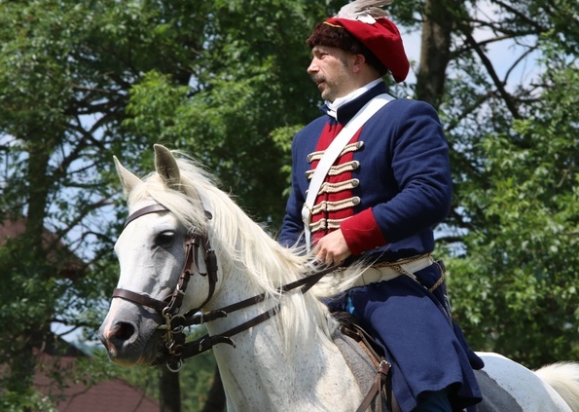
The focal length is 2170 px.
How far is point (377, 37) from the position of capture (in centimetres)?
1007

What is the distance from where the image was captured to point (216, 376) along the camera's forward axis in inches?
1312

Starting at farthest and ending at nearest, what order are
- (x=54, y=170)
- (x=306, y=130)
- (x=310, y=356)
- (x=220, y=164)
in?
(x=54, y=170) > (x=220, y=164) > (x=306, y=130) > (x=310, y=356)

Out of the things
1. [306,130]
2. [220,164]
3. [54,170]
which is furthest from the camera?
[54,170]

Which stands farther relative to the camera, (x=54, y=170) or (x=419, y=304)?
(x=54, y=170)

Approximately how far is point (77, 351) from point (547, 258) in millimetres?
15001

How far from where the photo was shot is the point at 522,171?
26.8 metres

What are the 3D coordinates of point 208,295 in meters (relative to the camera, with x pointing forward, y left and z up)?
(8.94, 0.33, -0.37)

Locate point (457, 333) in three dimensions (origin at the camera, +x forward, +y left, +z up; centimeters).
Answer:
(1027, -80, -60)

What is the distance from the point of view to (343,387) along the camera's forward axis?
361 inches

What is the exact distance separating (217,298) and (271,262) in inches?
13.6

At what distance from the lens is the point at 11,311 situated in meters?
30.9

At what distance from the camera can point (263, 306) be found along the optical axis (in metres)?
9.17

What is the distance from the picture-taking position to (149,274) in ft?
27.7

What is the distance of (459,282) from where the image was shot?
25812 mm

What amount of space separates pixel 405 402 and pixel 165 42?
77.0 ft

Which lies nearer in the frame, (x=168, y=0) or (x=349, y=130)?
(x=349, y=130)

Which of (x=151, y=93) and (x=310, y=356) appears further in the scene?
(x=151, y=93)

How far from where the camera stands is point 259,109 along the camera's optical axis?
1111 inches

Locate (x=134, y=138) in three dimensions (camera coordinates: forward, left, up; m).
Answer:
(33.21, 2.37, 1.03)

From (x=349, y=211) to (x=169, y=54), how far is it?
2324 centimetres

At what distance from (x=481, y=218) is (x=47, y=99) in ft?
23.6

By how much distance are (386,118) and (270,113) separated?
18.9 meters
